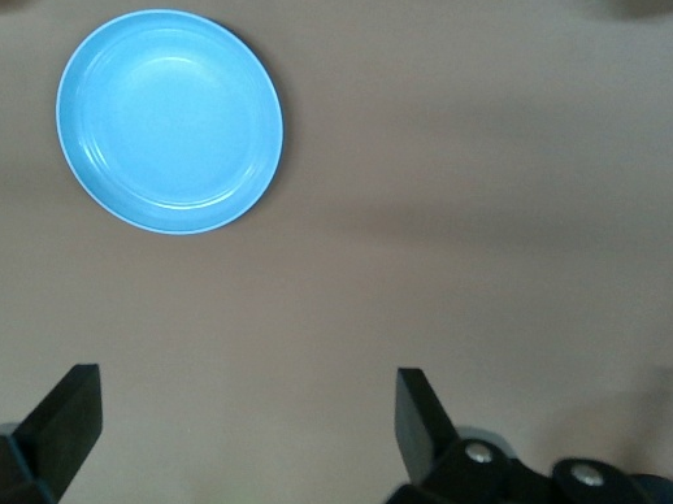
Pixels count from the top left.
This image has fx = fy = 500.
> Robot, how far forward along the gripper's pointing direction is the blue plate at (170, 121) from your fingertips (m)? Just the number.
0.305
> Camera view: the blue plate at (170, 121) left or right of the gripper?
left
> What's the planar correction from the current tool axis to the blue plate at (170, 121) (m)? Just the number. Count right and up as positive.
[-0.091, 0.094]
